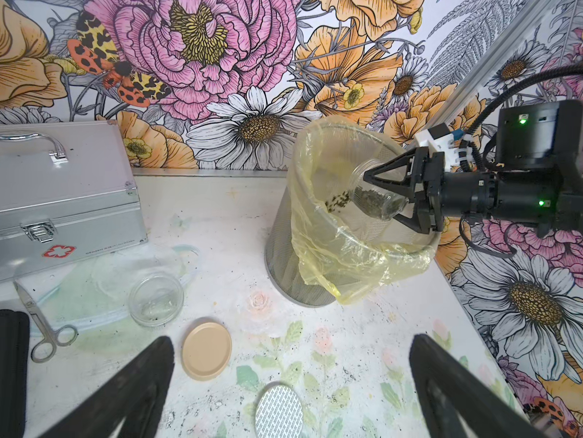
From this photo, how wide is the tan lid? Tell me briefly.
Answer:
79 mm, roughly.
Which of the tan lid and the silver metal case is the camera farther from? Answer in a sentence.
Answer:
The tan lid lies farther out.
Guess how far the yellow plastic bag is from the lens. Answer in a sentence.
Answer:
I'd estimate 313 mm.
